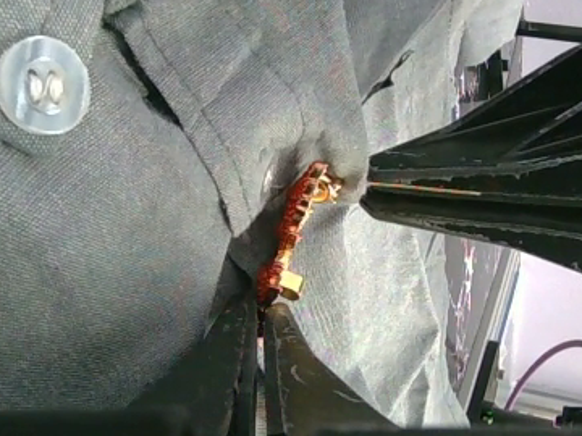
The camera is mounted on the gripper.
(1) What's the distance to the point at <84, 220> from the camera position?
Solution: Approximately 3.5 inches.
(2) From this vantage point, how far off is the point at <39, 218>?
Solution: Approximately 3.2 inches.
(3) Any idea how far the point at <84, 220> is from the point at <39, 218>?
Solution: Approximately 0.3 inches.
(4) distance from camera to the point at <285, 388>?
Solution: Approximately 3.5 inches.
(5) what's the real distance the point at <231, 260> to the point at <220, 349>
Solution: Approximately 1.2 inches.
